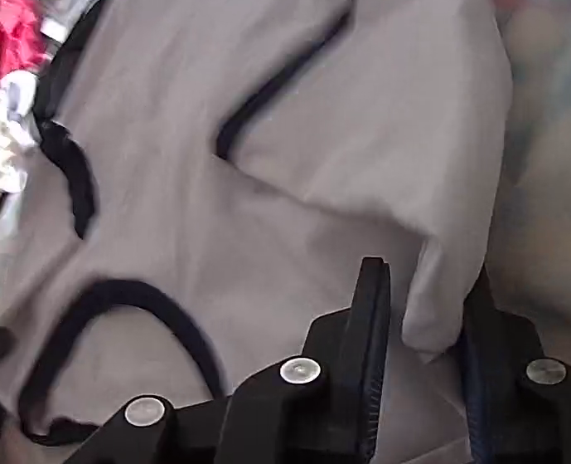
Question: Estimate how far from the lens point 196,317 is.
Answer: 185 millimetres

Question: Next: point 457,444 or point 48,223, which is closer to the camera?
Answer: point 457,444

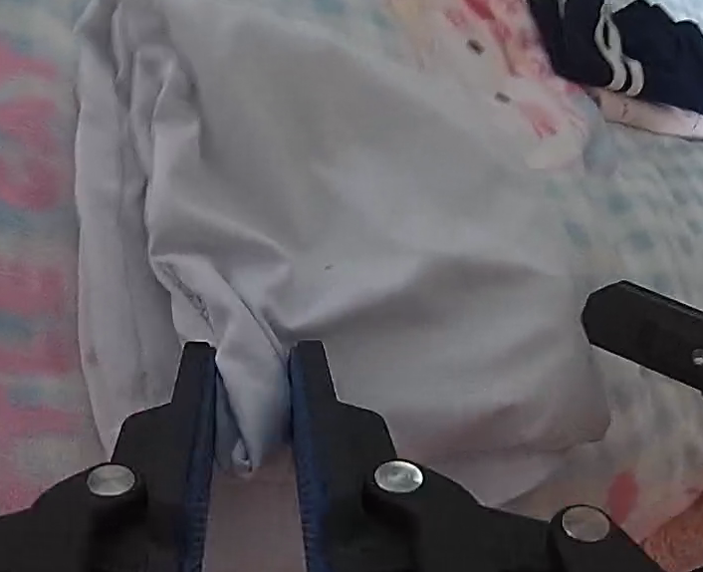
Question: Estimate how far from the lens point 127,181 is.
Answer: 153 millimetres

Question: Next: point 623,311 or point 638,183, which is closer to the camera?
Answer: point 623,311

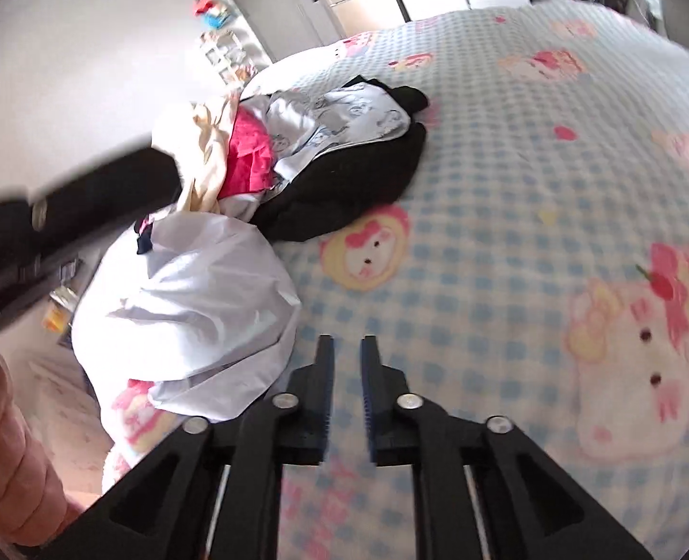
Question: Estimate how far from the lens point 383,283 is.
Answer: 270 millimetres

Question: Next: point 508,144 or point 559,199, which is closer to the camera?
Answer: point 559,199

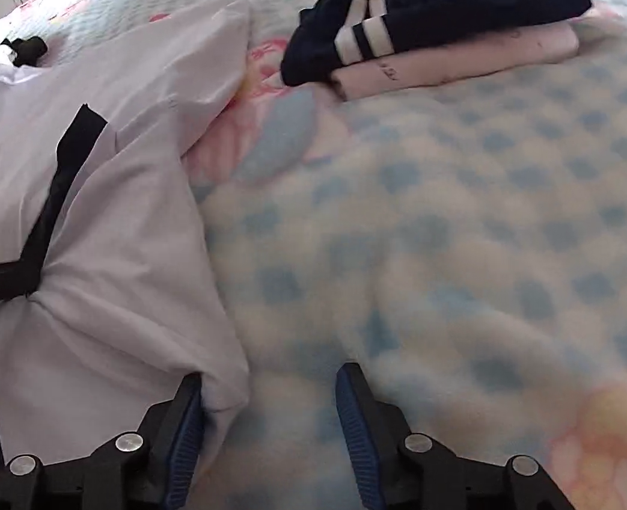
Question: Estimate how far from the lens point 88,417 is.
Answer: 104 millimetres

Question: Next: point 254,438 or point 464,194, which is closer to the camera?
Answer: point 254,438

